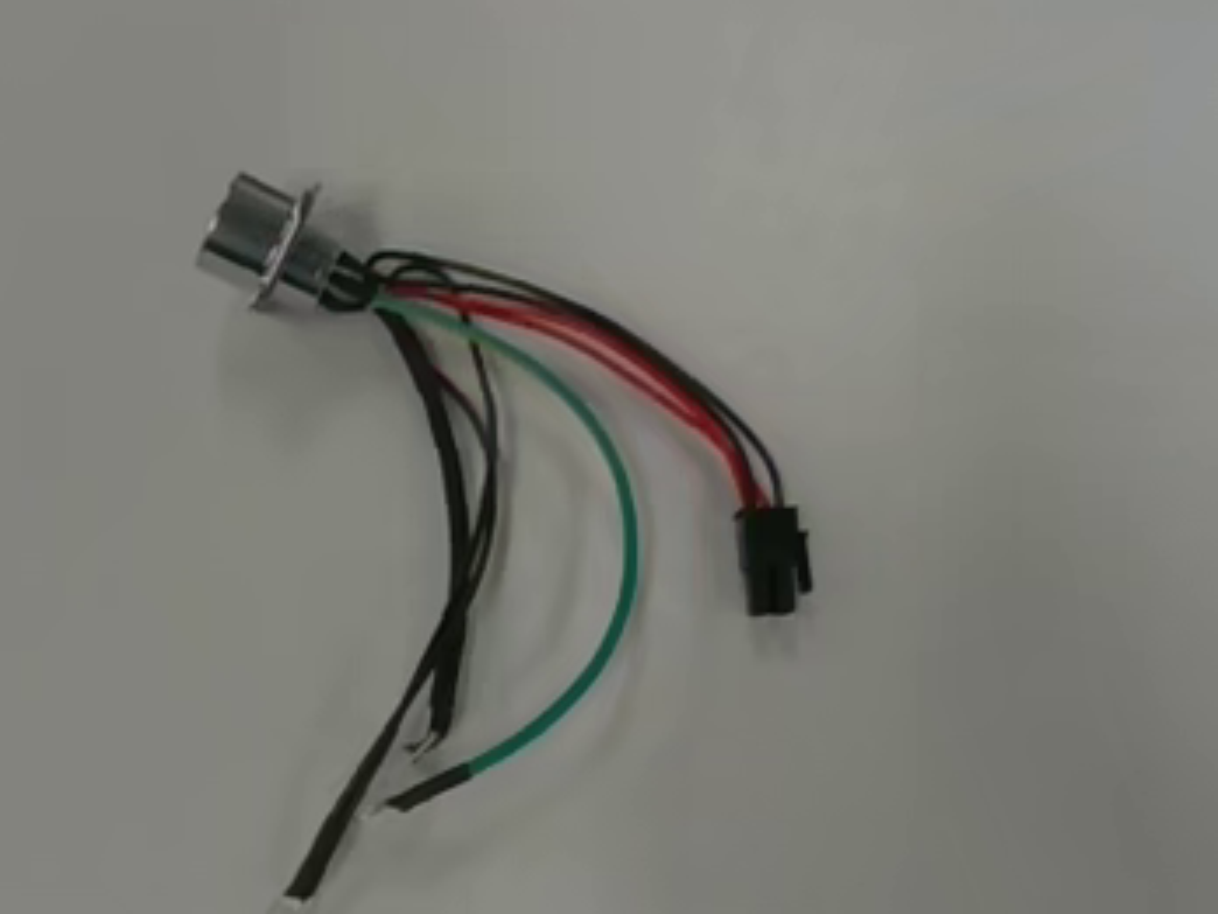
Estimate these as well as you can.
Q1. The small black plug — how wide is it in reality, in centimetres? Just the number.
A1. 1.6

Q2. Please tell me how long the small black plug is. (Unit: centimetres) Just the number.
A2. 2.6

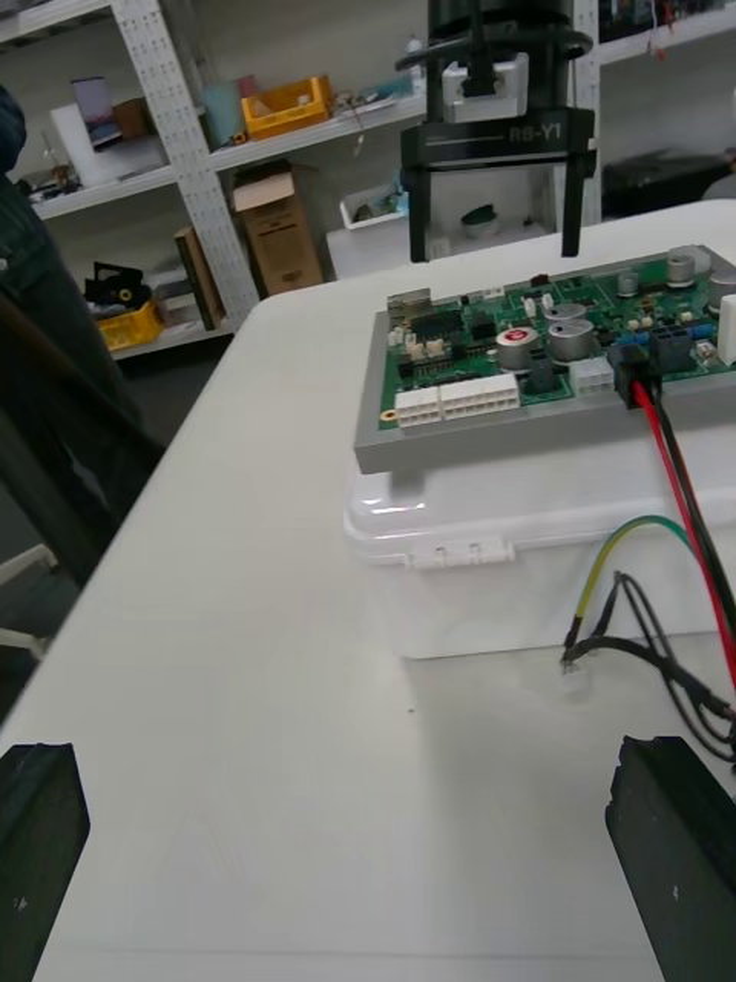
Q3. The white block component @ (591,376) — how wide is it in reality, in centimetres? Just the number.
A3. 1.6

